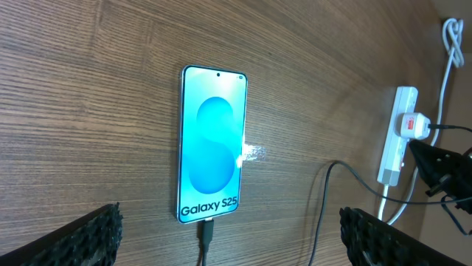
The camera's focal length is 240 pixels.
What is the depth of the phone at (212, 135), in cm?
23.4
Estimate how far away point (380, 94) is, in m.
0.447
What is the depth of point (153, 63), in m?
0.194
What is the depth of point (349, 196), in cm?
43.1
